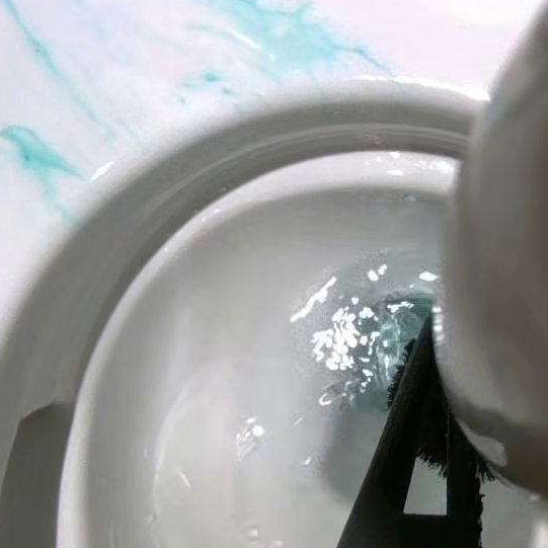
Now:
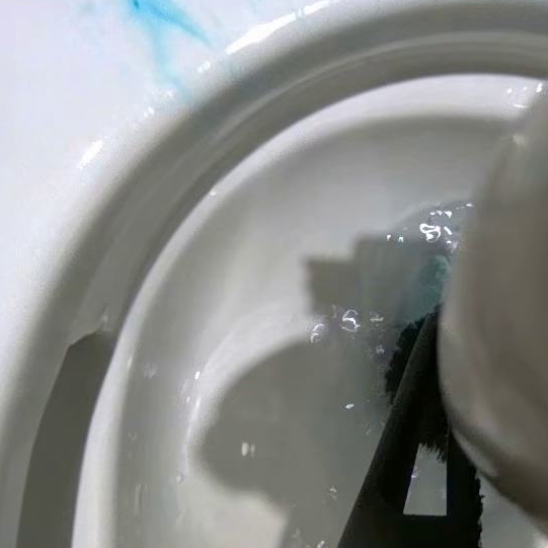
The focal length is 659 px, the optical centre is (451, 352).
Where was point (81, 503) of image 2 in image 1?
[61, 543]
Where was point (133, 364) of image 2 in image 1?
[93, 425]
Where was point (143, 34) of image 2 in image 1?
[34, 179]
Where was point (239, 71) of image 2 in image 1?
[110, 194]
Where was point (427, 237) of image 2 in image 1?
[352, 288]
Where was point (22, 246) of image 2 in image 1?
out of view
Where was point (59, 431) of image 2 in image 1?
[27, 485]
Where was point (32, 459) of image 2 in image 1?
[2, 508]
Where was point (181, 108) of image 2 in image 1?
[70, 228]
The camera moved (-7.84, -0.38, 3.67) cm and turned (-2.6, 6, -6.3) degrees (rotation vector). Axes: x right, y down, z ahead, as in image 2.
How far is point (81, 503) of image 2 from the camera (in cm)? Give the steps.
Match in image 1: (61, 543)
Lens distortion: small
Without the rotation = (61, 543) rotated by (2.6, -6, 6.3) degrees = (-52, 473)
Disparity in x = -52 − 81 = -133 px
Pixels from centre = -52 − 451 = -503 px
Depth = (focal length × move right − pixels from centre × move ahead) / disparity = (659 × (-7.84) − (-503) × 3.67) / (-133) = (-5166.56 − (-1846.01)) / (-133) = -3320.55 / (-133) = 25.0 cm
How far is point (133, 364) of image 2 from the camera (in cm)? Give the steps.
Match in image 1: (93, 425)
Lens distortion: small
Without the rotation = (93, 425) rotated by (2.6, -6, 6.3) degrees = (-6, 353)
Disparity in x = -6 − 133 = -139 px
Pixels from centre = -6 − 451 = -457 px
Depth = (focal length × move right − pixels from centre × move ahead) / disparity = (659 × (-7.84) − (-457) × 3.67) / (-139) = (-5166.56 − (-1677.19)) / (-139) = -3489.37 / (-139) = 25.1 cm
